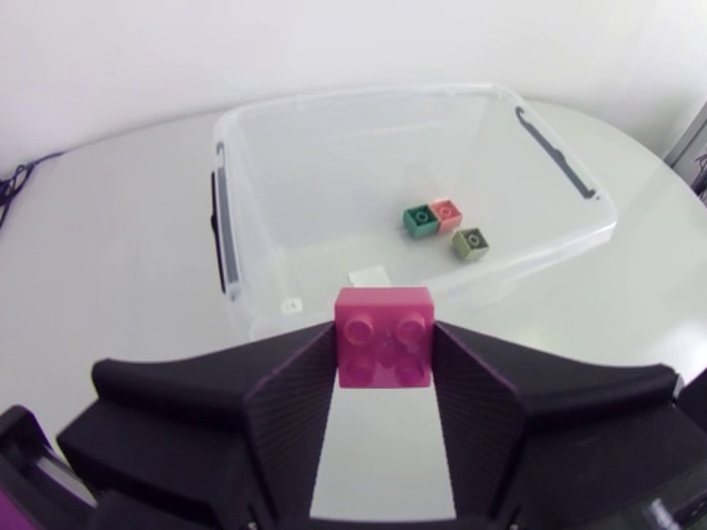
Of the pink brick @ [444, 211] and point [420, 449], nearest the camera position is point [420, 449].
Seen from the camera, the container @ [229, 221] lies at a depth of 191 mm.
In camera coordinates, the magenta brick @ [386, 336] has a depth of 103 mm.
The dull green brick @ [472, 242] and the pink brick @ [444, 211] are 53 mm apart.
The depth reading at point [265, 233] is 326 mm.
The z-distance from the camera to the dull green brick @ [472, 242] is 357 mm.
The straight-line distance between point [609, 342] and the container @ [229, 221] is 438 mm.
